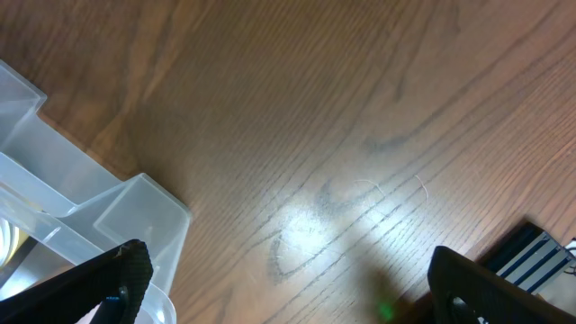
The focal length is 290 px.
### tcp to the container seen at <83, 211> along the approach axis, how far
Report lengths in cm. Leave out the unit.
16.3

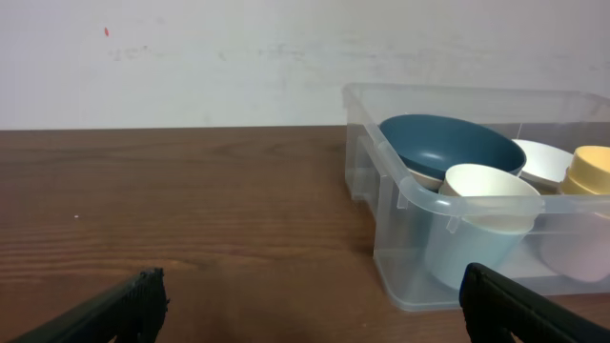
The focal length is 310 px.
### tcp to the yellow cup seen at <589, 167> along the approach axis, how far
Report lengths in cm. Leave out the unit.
17.3

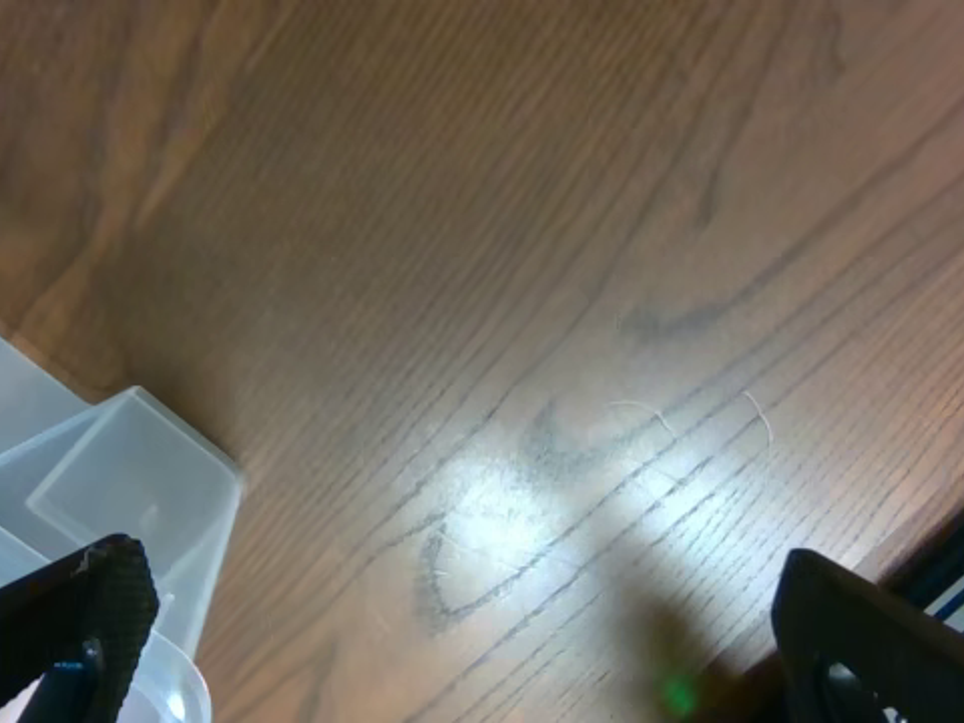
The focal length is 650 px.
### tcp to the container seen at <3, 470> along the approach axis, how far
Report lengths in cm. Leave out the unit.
16.3

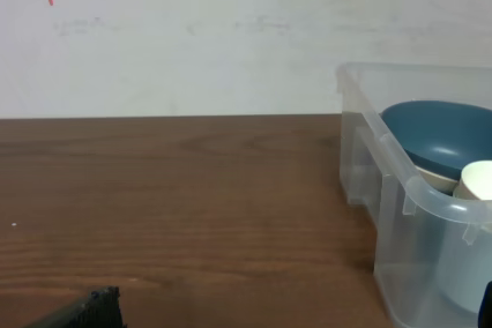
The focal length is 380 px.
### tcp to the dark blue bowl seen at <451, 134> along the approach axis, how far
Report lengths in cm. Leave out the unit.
34.3

